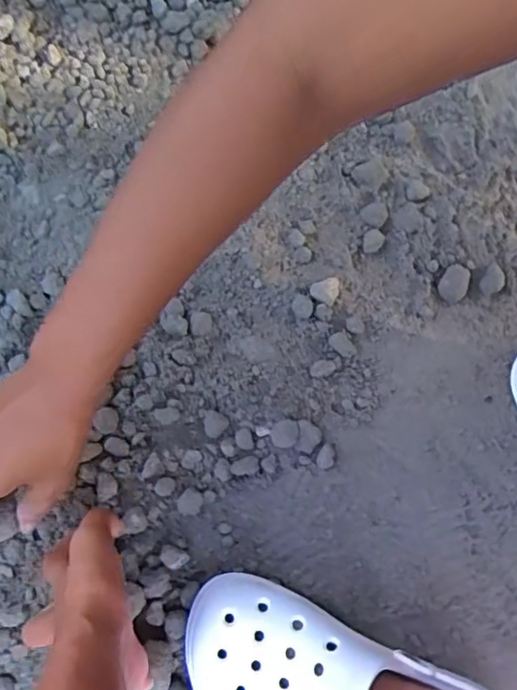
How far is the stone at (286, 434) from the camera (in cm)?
48.0
